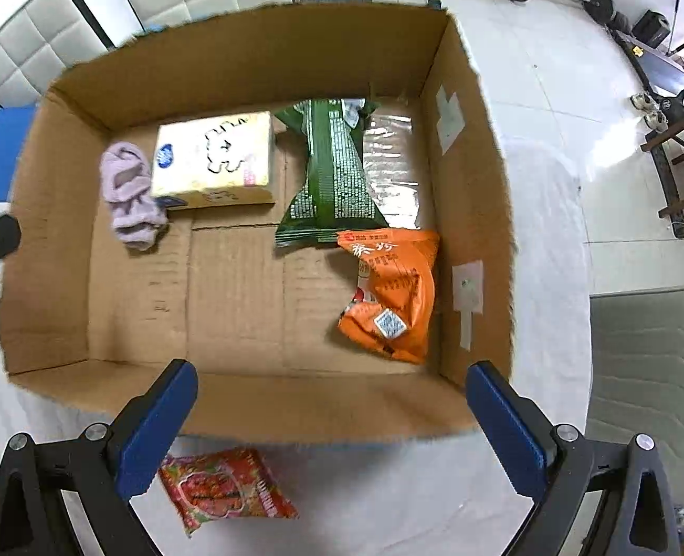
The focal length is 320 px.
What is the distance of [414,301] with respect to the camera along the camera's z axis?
19.0cm

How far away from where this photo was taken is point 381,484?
9.19 inches

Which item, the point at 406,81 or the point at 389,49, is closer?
the point at 389,49

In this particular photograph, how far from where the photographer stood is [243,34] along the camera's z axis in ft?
0.56

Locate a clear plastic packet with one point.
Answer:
(393, 165)

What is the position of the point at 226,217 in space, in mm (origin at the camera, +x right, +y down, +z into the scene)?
(-95, -50, 251)

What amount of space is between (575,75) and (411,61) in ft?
5.51

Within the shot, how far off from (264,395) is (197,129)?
7.65 inches

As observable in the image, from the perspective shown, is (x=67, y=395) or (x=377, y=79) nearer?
(x=67, y=395)

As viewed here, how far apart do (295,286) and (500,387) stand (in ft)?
0.58

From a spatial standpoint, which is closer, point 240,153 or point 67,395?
point 67,395

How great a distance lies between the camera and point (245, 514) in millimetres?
205

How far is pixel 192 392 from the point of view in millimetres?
99

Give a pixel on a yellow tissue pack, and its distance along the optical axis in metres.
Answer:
(214, 165), 0.205 metres

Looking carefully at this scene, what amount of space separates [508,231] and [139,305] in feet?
0.91

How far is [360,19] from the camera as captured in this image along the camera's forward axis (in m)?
0.17

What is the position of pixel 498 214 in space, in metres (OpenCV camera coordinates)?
(0.080, -0.032, 0.149)

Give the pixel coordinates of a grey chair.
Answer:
[669, 386]

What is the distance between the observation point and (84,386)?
0.16m

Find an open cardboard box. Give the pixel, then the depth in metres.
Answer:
(469, 207), 0.183 metres

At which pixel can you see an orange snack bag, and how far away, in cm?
[390, 292], 20.3 cm

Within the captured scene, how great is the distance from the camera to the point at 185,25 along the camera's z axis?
0.491ft

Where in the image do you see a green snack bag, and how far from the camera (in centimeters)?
(333, 175), 20.0 centimeters
